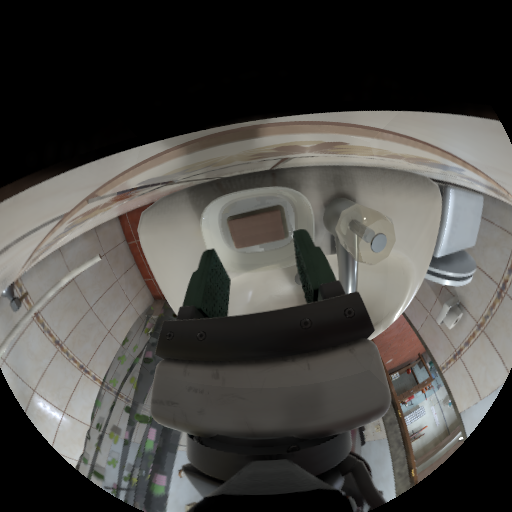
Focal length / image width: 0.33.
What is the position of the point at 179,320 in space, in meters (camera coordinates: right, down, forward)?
(-0.037, 0.031, 0.072)

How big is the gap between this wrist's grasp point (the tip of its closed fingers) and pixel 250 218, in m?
0.042

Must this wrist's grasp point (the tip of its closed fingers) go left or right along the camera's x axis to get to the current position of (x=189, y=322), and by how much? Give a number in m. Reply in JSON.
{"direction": "left", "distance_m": 0.033}

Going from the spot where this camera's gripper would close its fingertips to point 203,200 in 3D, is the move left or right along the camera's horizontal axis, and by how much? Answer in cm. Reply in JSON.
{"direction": "left", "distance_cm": 5.6}

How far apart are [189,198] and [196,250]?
61 mm

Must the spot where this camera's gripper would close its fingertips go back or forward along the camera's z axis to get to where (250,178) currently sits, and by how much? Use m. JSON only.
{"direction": "forward", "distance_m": 0.020}

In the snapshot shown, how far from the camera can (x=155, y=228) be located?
177 mm

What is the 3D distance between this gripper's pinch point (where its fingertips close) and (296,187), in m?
0.082

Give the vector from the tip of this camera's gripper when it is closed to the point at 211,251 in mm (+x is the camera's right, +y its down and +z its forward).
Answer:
(-34, -5, -11)

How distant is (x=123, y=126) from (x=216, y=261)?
11.0cm

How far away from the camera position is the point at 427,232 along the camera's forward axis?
0.533 feet

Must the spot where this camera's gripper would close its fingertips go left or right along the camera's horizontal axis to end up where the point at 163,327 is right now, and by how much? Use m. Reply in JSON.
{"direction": "left", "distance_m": 0.048}

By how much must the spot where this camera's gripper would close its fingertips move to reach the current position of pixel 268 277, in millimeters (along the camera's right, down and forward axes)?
(24, 43, 212)

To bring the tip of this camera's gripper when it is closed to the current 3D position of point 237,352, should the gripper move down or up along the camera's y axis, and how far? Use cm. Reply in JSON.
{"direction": "down", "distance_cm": 3.4}

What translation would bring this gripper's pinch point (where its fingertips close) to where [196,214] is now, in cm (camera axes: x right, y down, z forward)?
(-6.6, -4.6, 3.8)

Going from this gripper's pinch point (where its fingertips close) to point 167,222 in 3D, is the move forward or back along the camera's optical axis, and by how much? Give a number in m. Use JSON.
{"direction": "forward", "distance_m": 0.043}

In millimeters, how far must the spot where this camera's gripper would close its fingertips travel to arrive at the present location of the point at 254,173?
85

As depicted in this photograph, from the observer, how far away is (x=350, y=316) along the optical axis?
0.177 ft

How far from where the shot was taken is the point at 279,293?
14.37 inches

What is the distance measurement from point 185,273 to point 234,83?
0.217m
